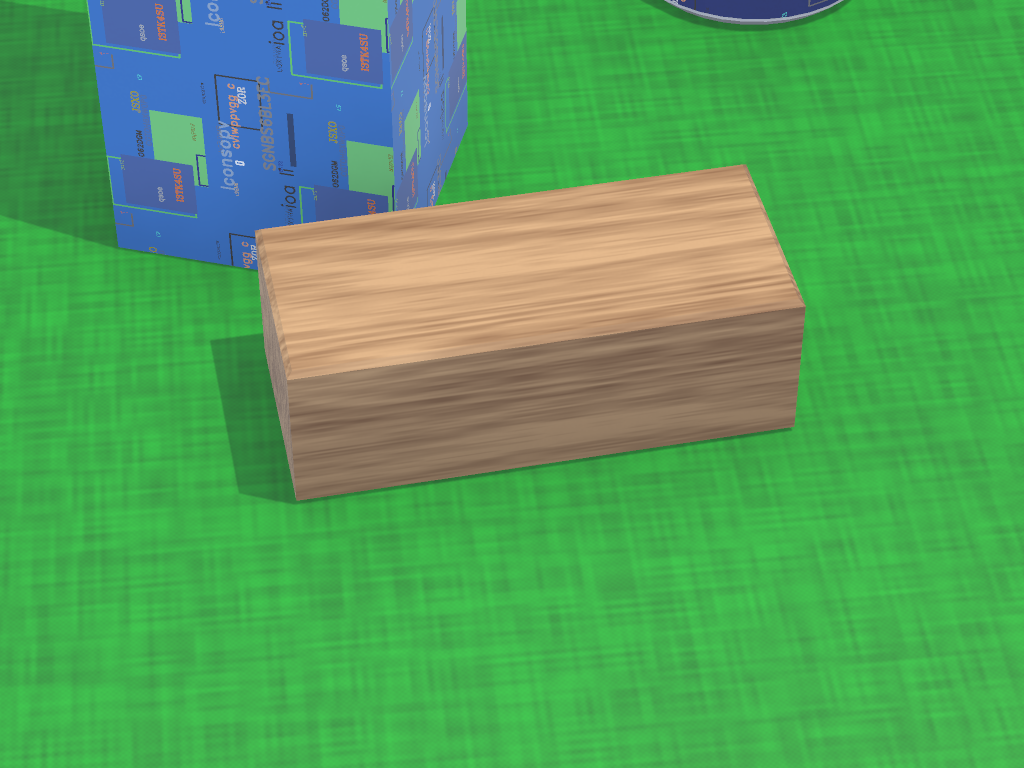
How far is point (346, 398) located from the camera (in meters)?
0.647

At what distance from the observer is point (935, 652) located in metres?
0.634

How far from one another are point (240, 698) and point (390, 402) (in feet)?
0.255

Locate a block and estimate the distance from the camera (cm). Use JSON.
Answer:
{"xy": [528, 330], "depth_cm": 64.9}

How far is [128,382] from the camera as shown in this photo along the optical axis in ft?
2.290

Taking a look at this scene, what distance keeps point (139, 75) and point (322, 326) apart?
0.089 m

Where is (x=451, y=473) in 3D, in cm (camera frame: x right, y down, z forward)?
(-1.4, 2.1, 67.1)

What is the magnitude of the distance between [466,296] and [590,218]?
41 mm

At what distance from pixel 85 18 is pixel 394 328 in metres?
0.206

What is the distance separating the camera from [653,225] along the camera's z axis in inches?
26.61

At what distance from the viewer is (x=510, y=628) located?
2.098 ft

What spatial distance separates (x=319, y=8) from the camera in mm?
664

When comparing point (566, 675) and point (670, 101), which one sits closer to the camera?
point (566, 675)

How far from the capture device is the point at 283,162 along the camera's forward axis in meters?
0.700

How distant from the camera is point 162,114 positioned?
27.50 inches

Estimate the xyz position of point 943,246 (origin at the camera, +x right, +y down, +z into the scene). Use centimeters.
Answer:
(11.3, -3.6, 73.5)

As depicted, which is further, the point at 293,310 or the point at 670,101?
the point at 670,101

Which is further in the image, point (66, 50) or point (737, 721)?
point (66, 50)
